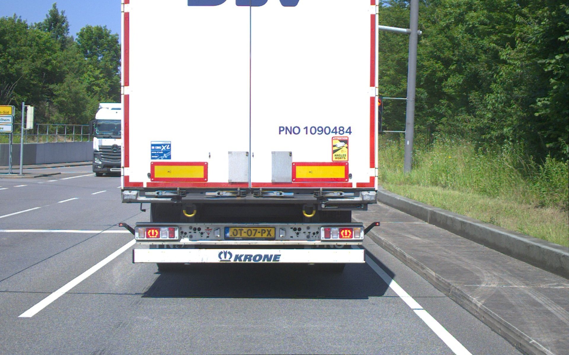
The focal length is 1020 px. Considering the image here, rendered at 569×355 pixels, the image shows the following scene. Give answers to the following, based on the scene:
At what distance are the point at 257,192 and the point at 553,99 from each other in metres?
11.5

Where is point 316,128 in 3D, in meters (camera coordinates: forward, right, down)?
(10.42, 0.35, -0.46)

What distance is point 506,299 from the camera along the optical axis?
10.1 meters

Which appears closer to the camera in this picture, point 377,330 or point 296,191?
point 377,330

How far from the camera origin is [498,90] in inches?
1163

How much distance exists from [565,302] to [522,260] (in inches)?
157

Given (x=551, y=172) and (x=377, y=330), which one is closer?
(x=377, y=330)

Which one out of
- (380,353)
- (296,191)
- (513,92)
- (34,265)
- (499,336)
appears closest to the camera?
(380,353)

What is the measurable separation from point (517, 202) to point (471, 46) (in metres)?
12.7

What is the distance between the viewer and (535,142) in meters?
22.9

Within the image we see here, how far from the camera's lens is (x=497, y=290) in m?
10.7

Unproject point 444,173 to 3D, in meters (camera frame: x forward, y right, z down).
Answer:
(30.19, 4.83, -0.01)

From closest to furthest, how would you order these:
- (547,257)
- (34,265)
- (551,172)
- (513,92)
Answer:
(547,257) < (34,265) < (551,172) < (513,92)

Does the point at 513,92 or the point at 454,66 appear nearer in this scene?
the point at 513,92

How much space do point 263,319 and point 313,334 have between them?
81 cm

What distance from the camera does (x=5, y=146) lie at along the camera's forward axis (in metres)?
64.3

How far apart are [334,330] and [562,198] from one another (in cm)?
1074

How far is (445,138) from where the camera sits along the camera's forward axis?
37.1 meters

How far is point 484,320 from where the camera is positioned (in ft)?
30.9

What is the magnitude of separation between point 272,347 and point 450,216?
11.7m

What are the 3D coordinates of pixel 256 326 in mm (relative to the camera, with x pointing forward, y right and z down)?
(9064, -235, 1358)

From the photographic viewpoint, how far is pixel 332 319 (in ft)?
31.4

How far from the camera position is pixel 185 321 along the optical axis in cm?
953
